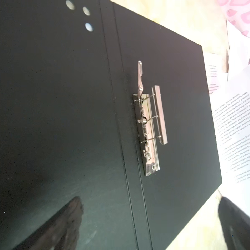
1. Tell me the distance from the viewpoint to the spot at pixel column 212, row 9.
37 cm
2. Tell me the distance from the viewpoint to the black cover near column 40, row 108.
12 cm
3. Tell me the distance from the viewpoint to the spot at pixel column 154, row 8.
22 cm
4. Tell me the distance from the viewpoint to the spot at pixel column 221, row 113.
30 cm
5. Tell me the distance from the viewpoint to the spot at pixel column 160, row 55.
21 cm
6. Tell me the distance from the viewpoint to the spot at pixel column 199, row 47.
30 cm
